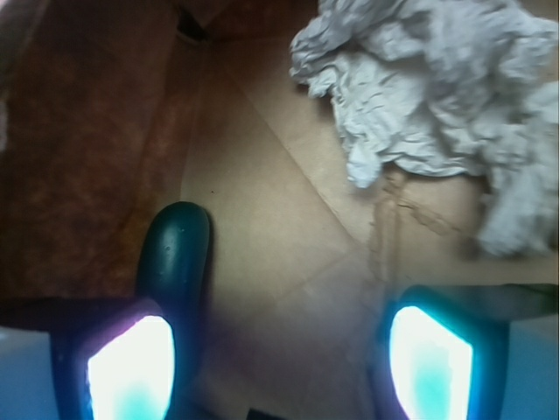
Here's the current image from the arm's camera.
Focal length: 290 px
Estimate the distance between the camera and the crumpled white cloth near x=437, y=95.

95 mm.

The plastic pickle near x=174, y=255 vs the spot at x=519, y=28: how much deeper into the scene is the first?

59 mm.

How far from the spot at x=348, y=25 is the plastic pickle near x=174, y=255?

119 mm.

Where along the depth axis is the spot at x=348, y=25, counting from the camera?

105 mm.

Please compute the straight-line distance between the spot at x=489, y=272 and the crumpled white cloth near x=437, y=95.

69 mm.

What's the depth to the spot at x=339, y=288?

127 mm.

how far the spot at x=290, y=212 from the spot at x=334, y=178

25 mm.

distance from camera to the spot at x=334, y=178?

131 mm.

